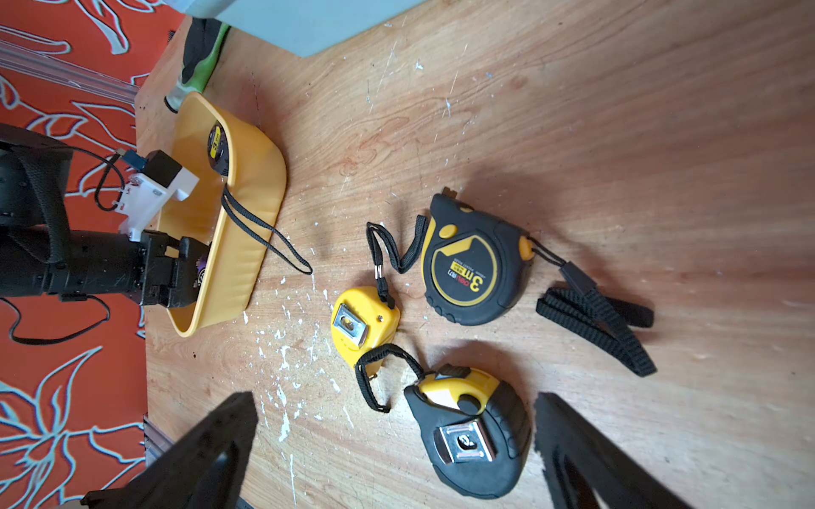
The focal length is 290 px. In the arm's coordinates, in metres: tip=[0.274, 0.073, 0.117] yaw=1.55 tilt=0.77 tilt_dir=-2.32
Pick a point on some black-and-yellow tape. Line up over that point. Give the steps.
Black-and-yellow tape: at (467, 440)
Going straight down, the gripper lands at: (499, 336)
Offset right in the image ≈ -0.008 m
Offset up in the image ≈ -0.047 m
Image right, in the arm's axes = (cos(yaw), sin(yaw)) = (cos(1.55), sin(1.55)) = (0.021, 1.000)
Image up, in the arm's axes = (-sin(yaw), cos(yaw)) = (-1.000, 0.021)
Move = offset right * image right + offset up * image up = -0.008 * (0.021, 1.000) + (-0.047) * (-1.000, 0.021) = (0.047, -0.009) m
New position = tip + move = (0.274, 0.073) + (0.047, -0.009) = (0.321, 0.064) m
Distance to move = sqrt(0.047^2 + (-0.009)^2) = 0.048 m
Already lined up (within 0.02 m)? 0.048 >= 0.02, so no
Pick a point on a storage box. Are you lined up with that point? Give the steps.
Storage box: at (260, 177)
Going straight down, the gripper lands at: (499, 336)
Offset right in the image ≈ -0.225 m
Offset up in the image ≈ 0.119 m
Image right, in the arm's axes = (cos(yaw), sin(yaw)) = (cos(1.55), sin(1.55)) = (0.021, 1.000)
Image up, in the arm's axes = (-sin(yaw), cos(yaw)) = (-1.000, 0.021)
Move = offset right * image right + offset up * image up = -0.225 * (0.021, 1.000) + 0.119 * (-1.000, 0.021) = (-0.124, -0.223) m
New position = tip + move = (0.274, 0.073) + (-0.124, -0.223) = (0.150, -0.150) m
Distance to move = sqrt((-0.124)^2 + (-0.223)^2) = 0.255 m
Lined up (within 0.02 m)? 0.255 >= 0.02, so no
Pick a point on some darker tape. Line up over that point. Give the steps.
Darker tape: at (217, 147)
Going straight down, the gripper lands at: (499, 336)
Offset right in the image ≈ -0.311 m
Offset up in the image ≈ 0.164 m
Image right, in the arm's axes = (cos(yaw), sin(yaw)) = (cos(1.55), sin(1.55)) = (0.021, 1.000)
Image up, in the arm's axes = (-sin(yaw), cos(yaw)) = (-1.000, 0.021)
Move = offset right * image right + offset up * image up = -0.311 * (0.021, 1.000) + 0.164 * (-1.000, 0.021) = (-0.171, -0.308) m
New position = tip + move = (0.274, 0.073) + (-0.171, -0.308) = (0.103, -0.235) m
Distance to move = sqrt((-0.171)^2 + (-0.308)^2) = 0.352 m
Already lined up (within 0.02 m)? 0.352 >= 0.02, so no
